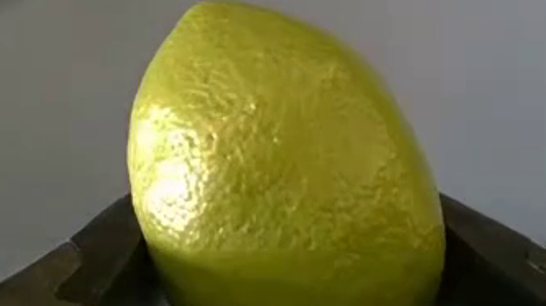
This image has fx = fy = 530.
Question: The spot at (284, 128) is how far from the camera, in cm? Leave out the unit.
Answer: 7.0

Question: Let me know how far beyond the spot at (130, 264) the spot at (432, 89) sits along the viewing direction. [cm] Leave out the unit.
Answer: 11.6

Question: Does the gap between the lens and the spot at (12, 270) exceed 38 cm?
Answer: No

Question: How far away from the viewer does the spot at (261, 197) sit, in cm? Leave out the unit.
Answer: 6.9

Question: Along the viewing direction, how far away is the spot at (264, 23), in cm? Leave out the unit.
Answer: 7.8

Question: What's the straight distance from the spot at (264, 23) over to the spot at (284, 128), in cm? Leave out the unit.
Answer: 1.8

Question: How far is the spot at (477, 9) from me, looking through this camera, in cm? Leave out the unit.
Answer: 18.8

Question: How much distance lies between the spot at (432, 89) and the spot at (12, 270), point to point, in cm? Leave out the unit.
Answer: 15.1

